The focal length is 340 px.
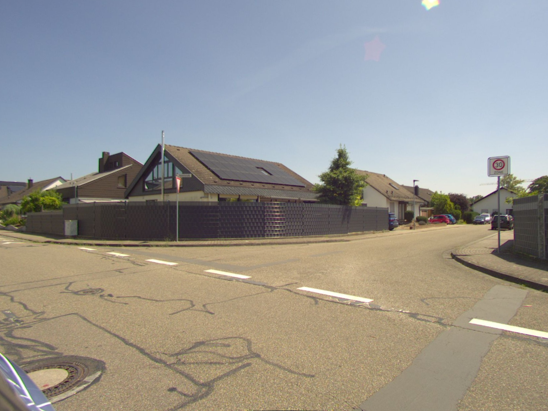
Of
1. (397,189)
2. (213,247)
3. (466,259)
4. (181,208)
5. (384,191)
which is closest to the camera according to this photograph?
(466,259)

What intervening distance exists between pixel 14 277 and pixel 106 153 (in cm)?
3682

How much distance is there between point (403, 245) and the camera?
15661 millimetres

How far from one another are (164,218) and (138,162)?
25.8 m

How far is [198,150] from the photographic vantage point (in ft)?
98.3

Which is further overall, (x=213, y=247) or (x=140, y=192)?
(x=140, y=192)

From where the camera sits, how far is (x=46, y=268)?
9.38m

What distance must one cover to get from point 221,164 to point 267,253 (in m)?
17.9

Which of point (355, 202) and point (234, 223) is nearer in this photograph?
point (234, 223)

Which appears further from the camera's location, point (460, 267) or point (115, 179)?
point (115, 179)

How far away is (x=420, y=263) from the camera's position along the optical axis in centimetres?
975

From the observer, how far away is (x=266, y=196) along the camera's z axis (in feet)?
89.7

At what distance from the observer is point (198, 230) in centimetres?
1696

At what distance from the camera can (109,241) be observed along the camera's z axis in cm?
1714

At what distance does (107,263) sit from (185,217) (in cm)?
701

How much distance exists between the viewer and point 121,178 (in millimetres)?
37745

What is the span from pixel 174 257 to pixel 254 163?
22668mm

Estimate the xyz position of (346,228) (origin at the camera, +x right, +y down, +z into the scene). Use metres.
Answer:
(4.86, 1.46, 22.57)

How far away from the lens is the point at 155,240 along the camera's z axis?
17.0m

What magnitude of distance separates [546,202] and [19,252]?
57.9ft

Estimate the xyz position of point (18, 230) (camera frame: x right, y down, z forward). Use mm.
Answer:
(-21519, 2059, 29712)

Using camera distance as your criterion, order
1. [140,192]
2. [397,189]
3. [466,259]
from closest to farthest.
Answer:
[466,259], [140,192], [397,189]

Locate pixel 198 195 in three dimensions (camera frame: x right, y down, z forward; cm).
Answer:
(-520, -67, 2386)
